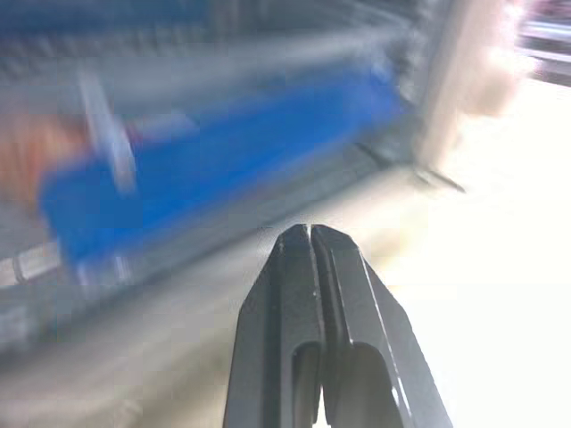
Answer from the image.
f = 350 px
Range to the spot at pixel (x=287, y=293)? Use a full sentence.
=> Looking through the camera, the spot at pixel (x=287, y=293) is about 0.068 m away.
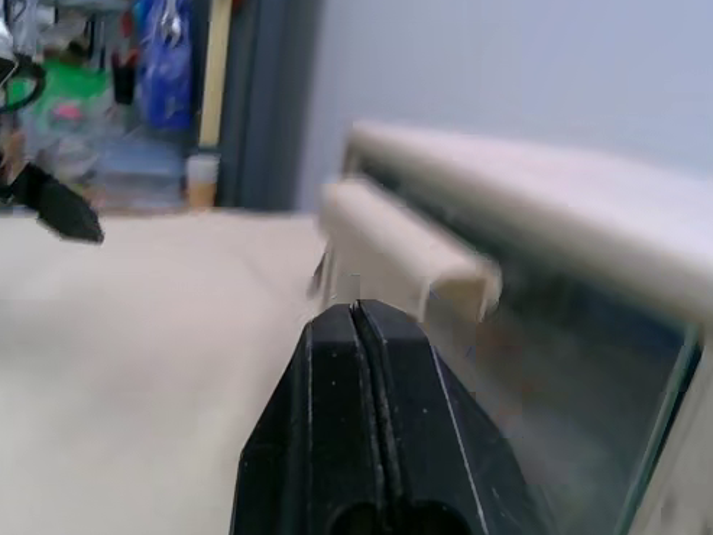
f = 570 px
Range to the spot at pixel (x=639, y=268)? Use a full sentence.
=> Looking through the camera, the spot at pixel (x=639, y=268) is about 0.169 m away.
